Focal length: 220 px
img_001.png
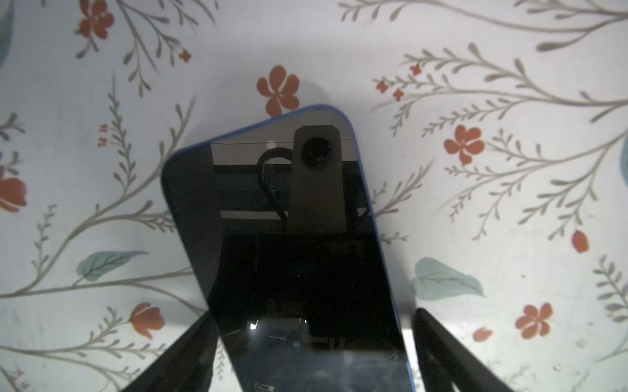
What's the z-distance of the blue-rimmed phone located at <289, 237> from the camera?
About 0.090 m from the camera.
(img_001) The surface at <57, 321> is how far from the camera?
It's 0.099 m away.
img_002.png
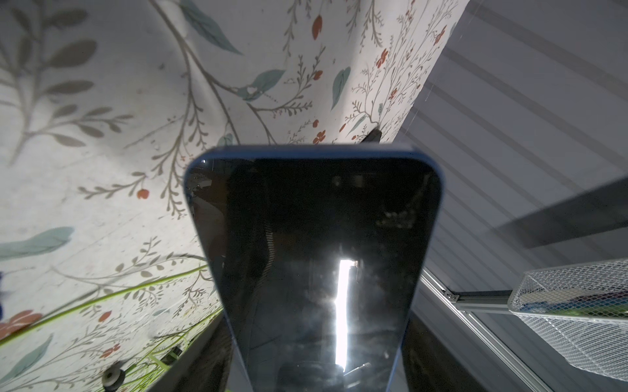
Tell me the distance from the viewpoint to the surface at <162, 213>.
0.120 m or so.
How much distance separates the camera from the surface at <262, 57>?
Depth: 0.101 m.
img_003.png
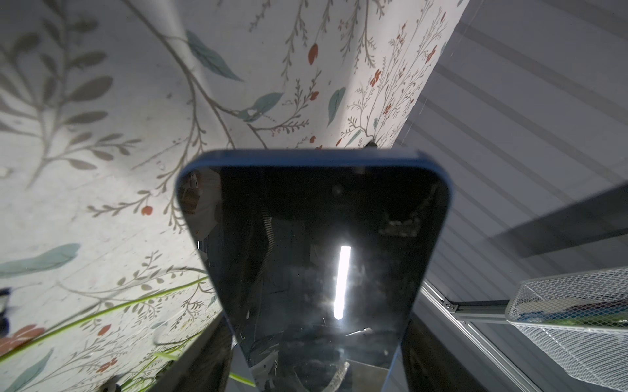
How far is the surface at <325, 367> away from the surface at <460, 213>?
About 0.517 m apart.
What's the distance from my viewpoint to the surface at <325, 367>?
I'd say 0.098 m.
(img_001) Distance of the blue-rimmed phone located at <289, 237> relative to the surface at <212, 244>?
approx 0.032 m
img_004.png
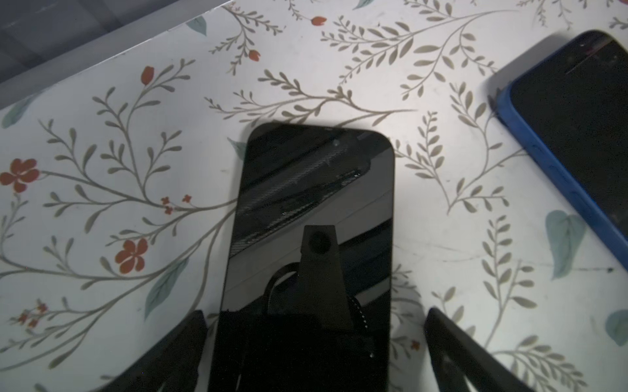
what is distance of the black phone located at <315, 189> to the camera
Roughly 0.109 m from the viewpoint.
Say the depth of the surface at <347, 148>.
Depth: 0.114 m.
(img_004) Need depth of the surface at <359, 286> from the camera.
The camera is 0.100 m from the surface at <359, 286>.
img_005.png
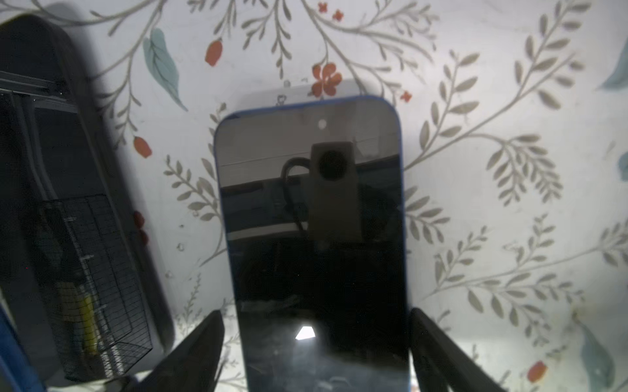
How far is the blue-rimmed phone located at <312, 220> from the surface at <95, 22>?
My estimate is 0.123 m.
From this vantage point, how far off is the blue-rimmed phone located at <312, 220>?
Roughly 0.085 m from the viewpoint.
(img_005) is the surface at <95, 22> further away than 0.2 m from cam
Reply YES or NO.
NO
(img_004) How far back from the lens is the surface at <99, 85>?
Around 0.125 m.
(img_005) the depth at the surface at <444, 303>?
The surface at <444, 303> sits about 0.096 m away.
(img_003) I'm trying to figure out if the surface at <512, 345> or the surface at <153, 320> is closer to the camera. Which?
That's the surface at <153, 320>.
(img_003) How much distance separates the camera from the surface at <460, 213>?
Around 0.497 m.
